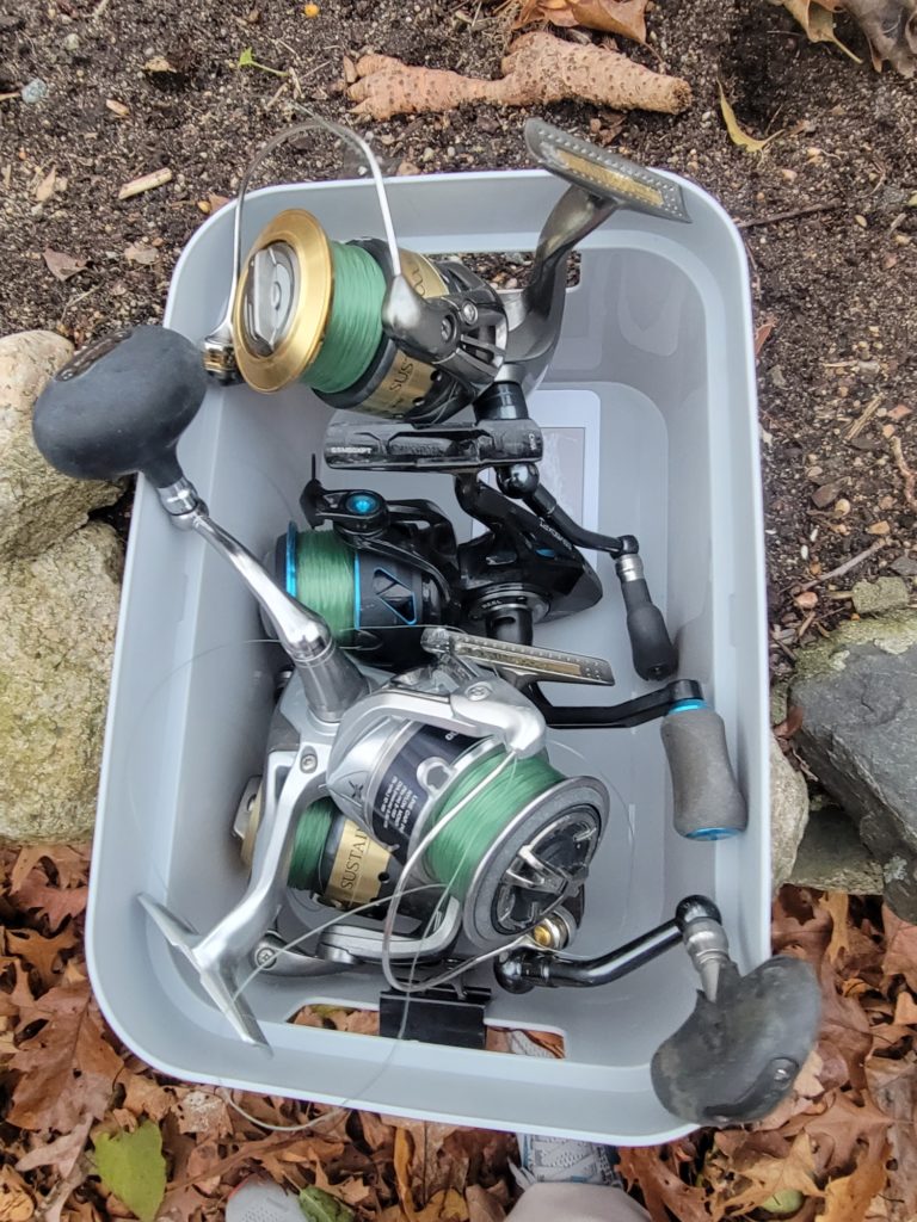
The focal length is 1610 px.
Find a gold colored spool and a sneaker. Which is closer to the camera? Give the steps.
Gold colored spool: pixel (315, 313), depth ≈ 59.3 cm
Sneaker: pixel (559, 1149), depth ≈ 76.7 cm
Comparison: 59.3 < 76.7
Answer: gold colored spool
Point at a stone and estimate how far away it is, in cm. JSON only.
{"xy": [785, 814], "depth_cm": 72.8}
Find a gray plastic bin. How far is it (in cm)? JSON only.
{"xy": [219, 670], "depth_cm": 66.2}
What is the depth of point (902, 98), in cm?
78.8
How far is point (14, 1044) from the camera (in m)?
0.798
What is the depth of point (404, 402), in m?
0.645
